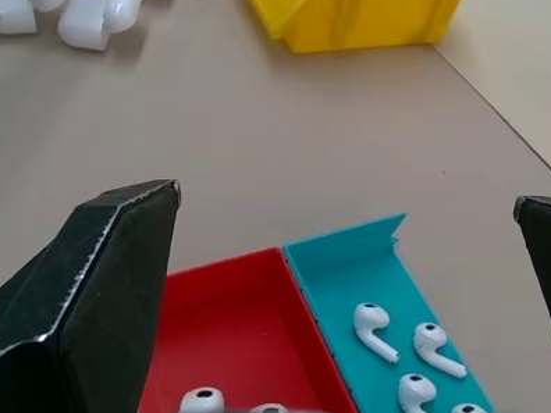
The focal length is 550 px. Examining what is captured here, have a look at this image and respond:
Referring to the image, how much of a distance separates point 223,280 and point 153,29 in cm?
23.3

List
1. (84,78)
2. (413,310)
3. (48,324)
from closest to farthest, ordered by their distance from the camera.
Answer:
(48,324), (413,310), (84,78)

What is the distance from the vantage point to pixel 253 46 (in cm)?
41.0

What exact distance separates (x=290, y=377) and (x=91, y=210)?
0.191m

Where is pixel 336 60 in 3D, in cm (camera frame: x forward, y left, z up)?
(41.3, -4.6, 11.2)

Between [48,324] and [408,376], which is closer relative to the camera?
[48,324]

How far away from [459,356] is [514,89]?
254 millimetres

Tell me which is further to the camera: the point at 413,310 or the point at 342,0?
the point at 342,0

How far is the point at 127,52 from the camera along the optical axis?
38.4cm

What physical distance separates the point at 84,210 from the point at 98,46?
322 millimetres

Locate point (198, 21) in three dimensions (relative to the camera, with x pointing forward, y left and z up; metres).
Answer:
(0.420, 0.059, 0.143)

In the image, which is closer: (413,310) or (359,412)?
(359,412)

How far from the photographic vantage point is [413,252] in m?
0.306

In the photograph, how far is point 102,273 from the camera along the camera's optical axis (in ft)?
0.220

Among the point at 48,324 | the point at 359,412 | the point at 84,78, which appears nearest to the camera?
the point at 48,324

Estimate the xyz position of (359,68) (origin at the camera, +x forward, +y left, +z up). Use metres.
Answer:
(0.411, -0.064, 0.105)

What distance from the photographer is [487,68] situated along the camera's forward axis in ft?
1.437

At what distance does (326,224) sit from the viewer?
0.311 metres

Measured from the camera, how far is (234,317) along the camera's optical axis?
10.33 inches

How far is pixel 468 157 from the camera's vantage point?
366 millimetres

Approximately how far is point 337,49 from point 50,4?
7.94 inches

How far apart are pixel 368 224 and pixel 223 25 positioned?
0.226m

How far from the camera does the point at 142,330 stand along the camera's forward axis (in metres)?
0.082
